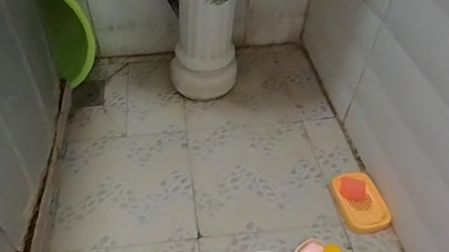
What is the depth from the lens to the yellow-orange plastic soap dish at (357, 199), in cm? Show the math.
Opposite edges: (346, 173), (375, 232)
Real span parallel to the image plane ~ 13.7 cm
Span in pixels = sqrt((375 - 346)**2 + (232 - 173)**2) = 66 px
Focal length ~ 380 px
Depth = focal length * real span / span in pixels = 380 * 13.7 / 66 = 78.9 cm
